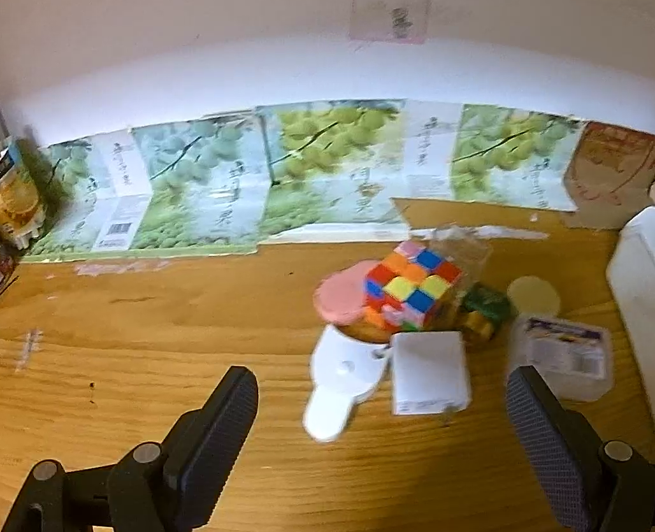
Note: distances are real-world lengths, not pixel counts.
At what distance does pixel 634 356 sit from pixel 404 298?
238mm

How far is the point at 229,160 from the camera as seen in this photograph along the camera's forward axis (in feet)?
1.410

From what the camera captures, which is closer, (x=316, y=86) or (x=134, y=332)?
(x=134, y=332)

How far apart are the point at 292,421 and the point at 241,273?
0.507 feet

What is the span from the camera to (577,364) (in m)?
0.248

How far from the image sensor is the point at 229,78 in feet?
1.156

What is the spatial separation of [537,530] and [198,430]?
0.258 meters

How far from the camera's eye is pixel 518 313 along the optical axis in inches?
11.95

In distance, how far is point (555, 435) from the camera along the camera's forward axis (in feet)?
0.241

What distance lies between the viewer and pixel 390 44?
32.5 centimetres

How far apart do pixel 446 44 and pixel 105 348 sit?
43.1 centimetres

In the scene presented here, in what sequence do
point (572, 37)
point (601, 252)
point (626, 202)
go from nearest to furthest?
point (572, 37), point (601, 252), point (626, 202)

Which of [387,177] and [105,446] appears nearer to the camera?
[105,446]

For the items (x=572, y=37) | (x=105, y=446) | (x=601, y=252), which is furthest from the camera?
(x=601, y=252)

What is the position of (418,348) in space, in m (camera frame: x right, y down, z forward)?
(0.066, 0.061, 0.276)

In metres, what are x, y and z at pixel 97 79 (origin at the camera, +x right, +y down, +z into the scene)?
(-0.258, -0.200, 0.339)

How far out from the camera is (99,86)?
346mm

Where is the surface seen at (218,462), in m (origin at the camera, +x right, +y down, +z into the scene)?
(-0.028, 0.047, 0.085)

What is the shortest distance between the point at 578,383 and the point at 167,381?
0.330 m

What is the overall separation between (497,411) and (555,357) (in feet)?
0.202

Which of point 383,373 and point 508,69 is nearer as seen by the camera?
point 383,373

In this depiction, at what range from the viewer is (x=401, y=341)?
0.280m

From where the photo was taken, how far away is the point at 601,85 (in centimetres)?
32.2
